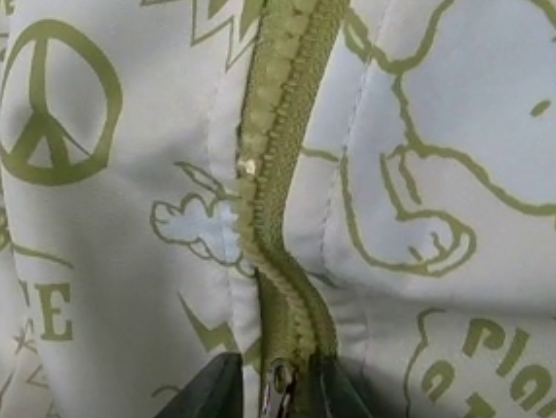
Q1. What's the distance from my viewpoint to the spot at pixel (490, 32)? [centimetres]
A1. 10.4 cm.

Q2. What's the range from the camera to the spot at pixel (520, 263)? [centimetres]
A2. 10.5 cm.

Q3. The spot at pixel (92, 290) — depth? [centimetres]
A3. 16.3 cm.

